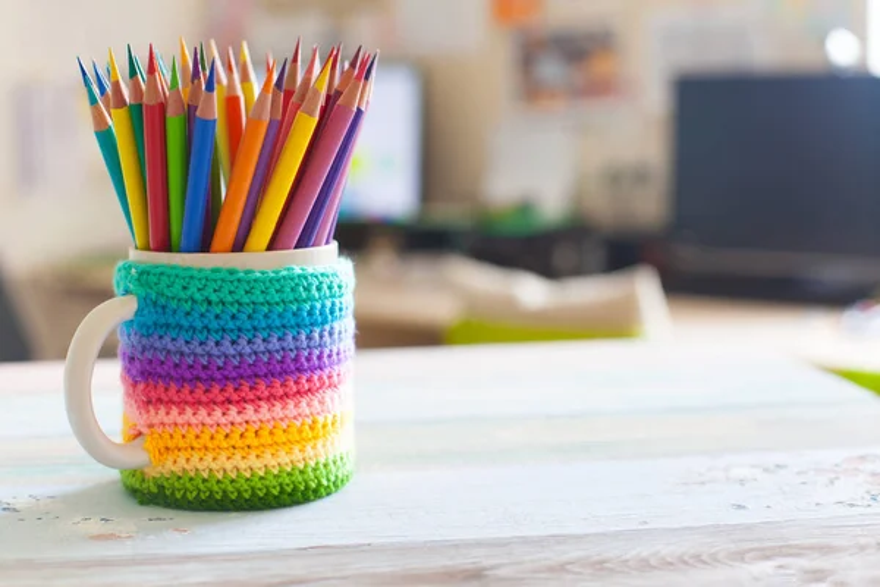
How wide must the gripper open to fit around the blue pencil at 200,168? A gripper closing on the blue pencil at 200,168 needs an opening of about 0.8 centimetres.
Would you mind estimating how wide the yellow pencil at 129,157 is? The yellow pencil at 129,157 measures 0.7 centimetres across.
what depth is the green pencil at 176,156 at The green pencil at 176,156 sits 67.7 centimetres from the camera.
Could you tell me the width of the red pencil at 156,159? The width across the red pencil at 156,159 works out to 0.8 centimetres.
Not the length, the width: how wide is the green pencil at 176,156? Measured across, the green pencil at 176,156 comes to 0.7 centimetres.
